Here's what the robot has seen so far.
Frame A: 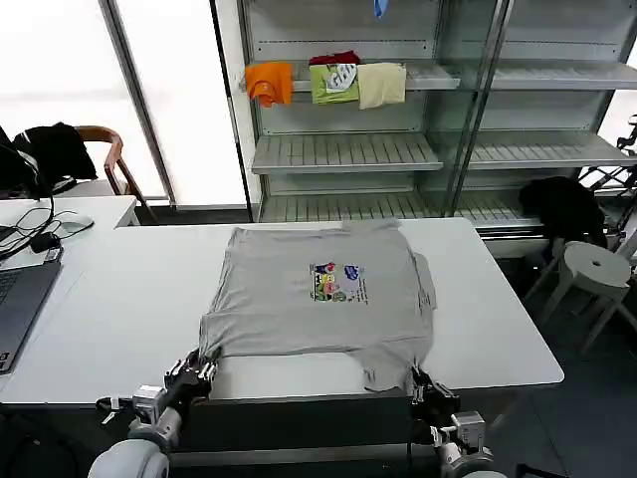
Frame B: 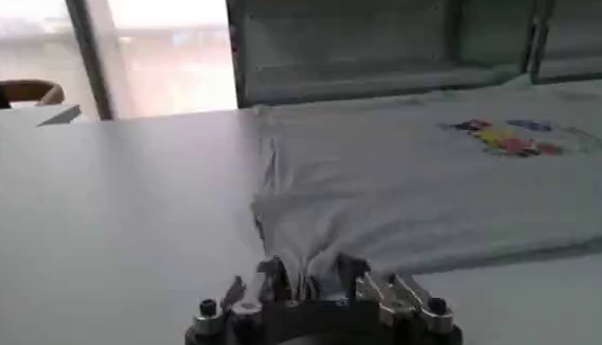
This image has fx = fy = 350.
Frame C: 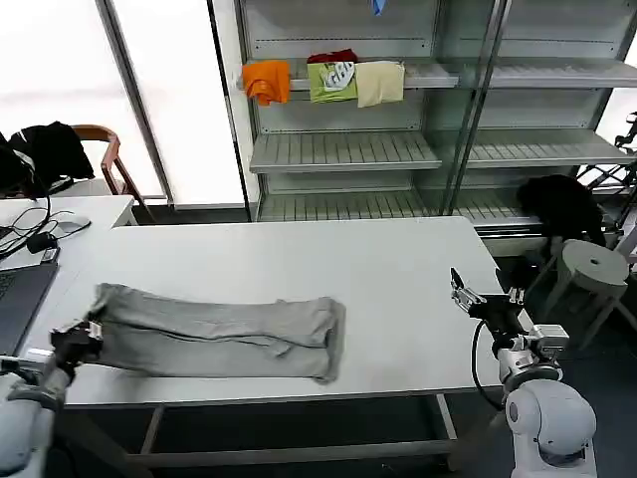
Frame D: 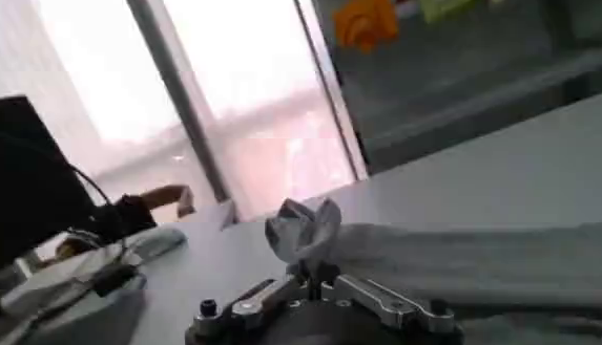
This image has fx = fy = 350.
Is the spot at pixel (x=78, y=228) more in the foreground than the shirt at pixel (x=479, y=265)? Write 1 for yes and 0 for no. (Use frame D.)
0

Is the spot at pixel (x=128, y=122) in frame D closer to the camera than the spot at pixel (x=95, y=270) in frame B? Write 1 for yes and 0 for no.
0

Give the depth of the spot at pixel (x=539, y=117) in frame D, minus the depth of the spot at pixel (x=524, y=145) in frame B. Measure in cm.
20 centimetres

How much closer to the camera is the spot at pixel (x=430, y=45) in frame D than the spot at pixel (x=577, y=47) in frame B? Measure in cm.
22 centimetres

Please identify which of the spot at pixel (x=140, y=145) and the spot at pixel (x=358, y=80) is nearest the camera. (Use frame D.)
The spot at pixel (x=358, y=80)

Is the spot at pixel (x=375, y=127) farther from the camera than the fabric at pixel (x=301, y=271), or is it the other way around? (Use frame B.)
The spot at pixel (x=375, y=127)

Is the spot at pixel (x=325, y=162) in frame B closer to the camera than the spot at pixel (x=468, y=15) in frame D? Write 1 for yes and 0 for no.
1

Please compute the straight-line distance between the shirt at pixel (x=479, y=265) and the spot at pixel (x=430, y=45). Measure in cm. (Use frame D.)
~134 centimetres

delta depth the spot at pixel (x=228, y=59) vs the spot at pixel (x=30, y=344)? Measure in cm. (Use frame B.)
~145 centimetres

